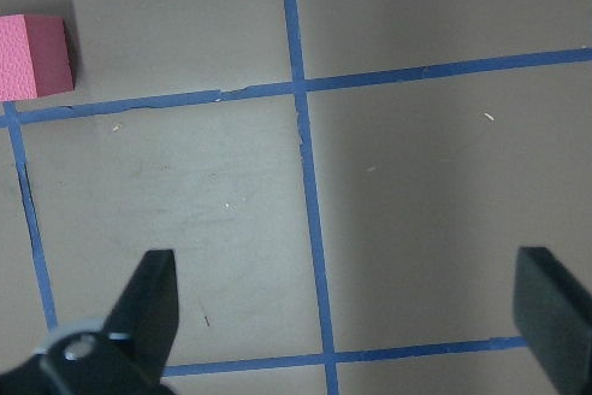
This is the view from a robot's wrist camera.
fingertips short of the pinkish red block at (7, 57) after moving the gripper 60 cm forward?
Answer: Nope
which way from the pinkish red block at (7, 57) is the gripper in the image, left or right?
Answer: Right
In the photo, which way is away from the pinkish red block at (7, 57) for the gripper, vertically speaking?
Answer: Down
